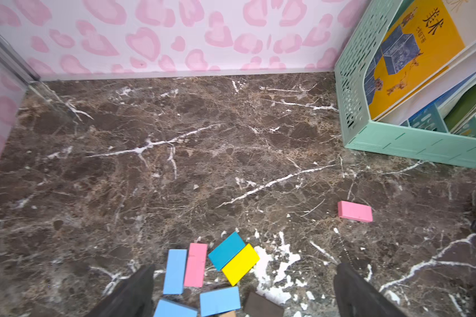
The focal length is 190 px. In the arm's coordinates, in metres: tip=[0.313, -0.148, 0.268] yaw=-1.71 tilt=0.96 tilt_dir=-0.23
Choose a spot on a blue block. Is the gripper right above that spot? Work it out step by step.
Blue block: at (219, 301)
Where the gripper would land: (225, 275)
Gap right in the image ~ -0.007 m
Gap up in the image ~ -0.033 m
Image right, in the arm's axes = (cos(yaw), sin(yaw)) = (cos(-1.71), sin(-1.71)) = (-0.139, -0.990)
Image up, in the arm's axes = (-sin(yaw), cos(yaw)) = (0.990, -0.139)
Move = gap right * image right + gap up * image up = -0.007 * (-0.139, -0.990) + (-0.033) * (0.990, -0.139) = (-0.032, 0.012) m
Target = tip + move = (0.313, -0.148) + (-0.032, 0.012) = (0.281, -0.136) m
Distance to move = sqrt((-0.032)**2 + 0.012**2) = 0.034 m
Lined up (within 0.02 m)? 0.034 >= 0.02, so no
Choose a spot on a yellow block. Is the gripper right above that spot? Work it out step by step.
Yellow block: at (238, 267)
Where the gripper would land: (225, 275)
Gap right in the image ~ 0.021 m
Gap up in the image ~ 0.010 m
Image right, in the arm's axes = (cos(yaw), sin(yaw)) = (cos(-1.71), sin(-1.71)) = (-0.139, -0.990)
Image up, in the arm's axes = (-sin(yaw), cos(yaw)) = (0.990, -0.139)
Move = gap right * image right + gap up * image up = 0.021 * (-0.139, -0.990) + 0.010 * (0.990, -0.139) = (0.007, -0.022) m
Target = tip + move = (0.313, -0.148) + (0.007, -0.022) = (0.320, -0.170) m
Distance to move = sqrt(0.007**2 + (-0.022)**2) = 0.023 m
Lined up (within 0.02 m)? 0.023 >= 0.02, so no
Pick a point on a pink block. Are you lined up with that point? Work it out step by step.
Pink block: at (352, 211)
Where the gripper would land: (225, 275)
Gap right in the image ~ 0.244 m
Gap up in the image ~ 0.104 m
Image right, in the arm's axes = (cos(yaw), sin(yaw)) = (cos(-1.71), sin(-1.71)) = (-0.139, -0.990)
Image up, in the arm's axes = (-sin(yaw), cos(yaw)) = (0.990, -0.139)
Move = gap right * image right + gap up * image up = 0.244 * (-0.139, -0.990) + 0.104 * (0.990, -0.139) = (0.069, -0.256) m
Target = tip + move = (0.313, -0.148) + (0.069, -0.256) = (0.382, -0.404) m
Distance to move = sqrt(0.069**2 + (-0.256)**2) = 0.265 m
Lined up (within 0.02 m)? 0.265 >= 0.02, so no
